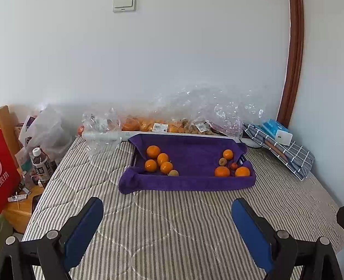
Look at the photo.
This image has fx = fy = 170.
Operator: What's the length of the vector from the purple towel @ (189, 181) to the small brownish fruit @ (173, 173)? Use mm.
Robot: 49 millimeters.
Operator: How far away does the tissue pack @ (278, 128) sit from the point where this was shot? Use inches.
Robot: 22.6 inches.
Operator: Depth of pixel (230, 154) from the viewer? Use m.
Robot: 0.502 meters.
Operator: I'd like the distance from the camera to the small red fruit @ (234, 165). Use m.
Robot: 0.460 meters.
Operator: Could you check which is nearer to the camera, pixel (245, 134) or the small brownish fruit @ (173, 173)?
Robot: The small brownish fruit @ (173, 173).
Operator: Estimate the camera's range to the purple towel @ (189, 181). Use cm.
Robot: 38.3 centimeters.
